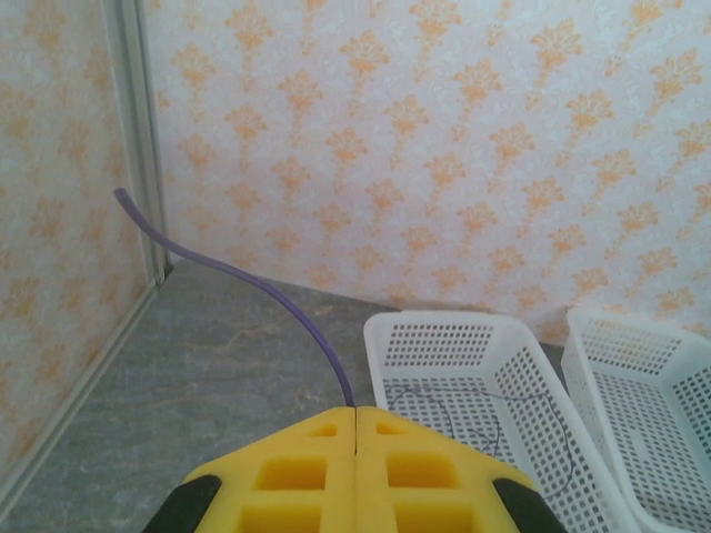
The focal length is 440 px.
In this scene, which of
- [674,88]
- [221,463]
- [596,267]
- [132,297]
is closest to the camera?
[221,463]

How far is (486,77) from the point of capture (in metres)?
0.525

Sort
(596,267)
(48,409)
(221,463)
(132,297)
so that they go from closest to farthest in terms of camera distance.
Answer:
(221,463) → (48,409) → (596,267) → (132,297)

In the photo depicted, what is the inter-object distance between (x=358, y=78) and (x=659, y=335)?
0.648 m

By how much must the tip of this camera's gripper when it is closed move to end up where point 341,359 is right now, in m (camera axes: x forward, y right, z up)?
(0.593, -0.014, -0.109)

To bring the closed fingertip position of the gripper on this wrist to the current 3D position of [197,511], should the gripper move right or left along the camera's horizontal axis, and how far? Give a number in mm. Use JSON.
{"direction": "left", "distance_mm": 21}

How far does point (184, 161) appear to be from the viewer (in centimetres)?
65.8

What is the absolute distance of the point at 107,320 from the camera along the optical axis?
26.46 inches

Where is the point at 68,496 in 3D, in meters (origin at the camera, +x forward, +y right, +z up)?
(0.481, -0.313, -0.255)

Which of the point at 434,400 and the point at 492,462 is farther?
the point at 434,400

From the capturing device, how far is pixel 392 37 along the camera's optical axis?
20.12 inches

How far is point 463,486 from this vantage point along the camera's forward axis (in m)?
0.062

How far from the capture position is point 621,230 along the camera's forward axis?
63.4 cm

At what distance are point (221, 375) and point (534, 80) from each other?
566 mm

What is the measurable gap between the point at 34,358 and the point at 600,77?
0.755m

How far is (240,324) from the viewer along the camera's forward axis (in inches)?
27.49

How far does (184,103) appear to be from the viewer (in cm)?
59.8

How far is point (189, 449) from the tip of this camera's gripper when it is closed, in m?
0.529

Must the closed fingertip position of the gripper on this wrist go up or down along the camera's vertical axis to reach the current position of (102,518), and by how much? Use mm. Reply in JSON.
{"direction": "down", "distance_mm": 239}

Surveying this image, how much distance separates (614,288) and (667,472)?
278mm

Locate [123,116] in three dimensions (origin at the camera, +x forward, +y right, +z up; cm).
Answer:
(58.0, -30.3, 20.3)

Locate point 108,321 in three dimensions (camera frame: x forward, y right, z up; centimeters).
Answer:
(67.7, -37.7, -8.4)

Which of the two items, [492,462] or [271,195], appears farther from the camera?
[271,195]

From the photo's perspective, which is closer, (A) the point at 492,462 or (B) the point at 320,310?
(A) the point at 492,462

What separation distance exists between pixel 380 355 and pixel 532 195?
1.043 ft

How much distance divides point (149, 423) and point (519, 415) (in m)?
0.511

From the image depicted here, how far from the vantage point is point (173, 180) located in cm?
68.1
